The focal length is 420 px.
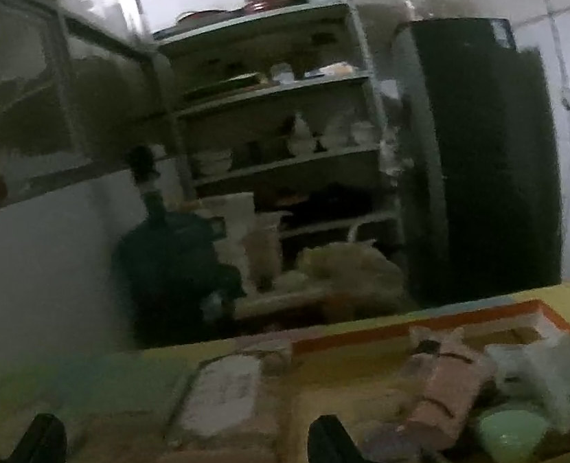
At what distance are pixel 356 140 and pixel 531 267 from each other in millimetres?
1117

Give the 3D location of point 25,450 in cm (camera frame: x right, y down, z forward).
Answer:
(-5.9, 5.0, 7.4)

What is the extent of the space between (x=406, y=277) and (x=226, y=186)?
3.451ft

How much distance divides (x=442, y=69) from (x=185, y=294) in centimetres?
149.6

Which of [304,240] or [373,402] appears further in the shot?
[304,240]

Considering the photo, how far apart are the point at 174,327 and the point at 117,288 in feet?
0.637

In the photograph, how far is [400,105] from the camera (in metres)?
2.259

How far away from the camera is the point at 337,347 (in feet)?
1.432

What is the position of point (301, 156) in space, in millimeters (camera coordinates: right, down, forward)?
(89, -364, 2040)

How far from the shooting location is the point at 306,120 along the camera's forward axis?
7.179 ft

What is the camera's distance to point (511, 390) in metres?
0.284

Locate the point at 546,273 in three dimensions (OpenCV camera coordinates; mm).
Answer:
(1444, 149, 1982)

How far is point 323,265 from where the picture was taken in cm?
136.2

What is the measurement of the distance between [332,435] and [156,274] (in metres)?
1.056

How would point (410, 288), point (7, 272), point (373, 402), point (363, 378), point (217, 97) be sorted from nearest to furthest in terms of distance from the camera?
1. point (373, 402)
2. point (363, 378)
3. point (7, 272)
4. point (217, 97)
5. point (410, 288)

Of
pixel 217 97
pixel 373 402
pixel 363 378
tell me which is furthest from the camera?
pixel 217 97

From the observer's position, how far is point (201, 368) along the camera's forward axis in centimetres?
37.1

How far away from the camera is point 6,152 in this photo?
82.7 cm

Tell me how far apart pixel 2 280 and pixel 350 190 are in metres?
1.772

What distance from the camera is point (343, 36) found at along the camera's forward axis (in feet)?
7.121

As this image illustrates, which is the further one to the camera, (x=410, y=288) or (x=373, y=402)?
(x=410, y=288)

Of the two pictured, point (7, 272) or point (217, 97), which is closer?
point (7, 272)

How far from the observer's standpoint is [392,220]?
212.3cm
